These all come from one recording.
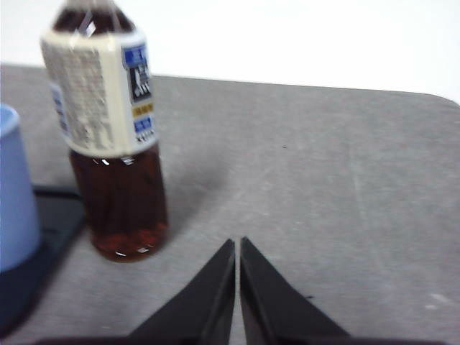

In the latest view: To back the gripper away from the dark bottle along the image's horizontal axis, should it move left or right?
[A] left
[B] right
B
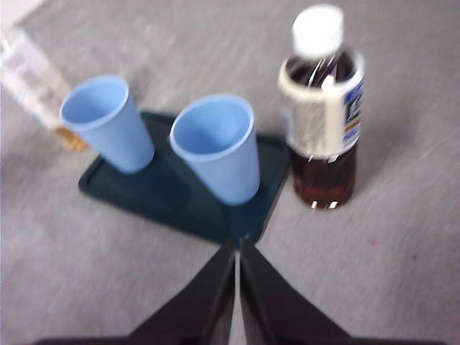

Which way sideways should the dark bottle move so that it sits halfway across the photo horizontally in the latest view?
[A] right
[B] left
B
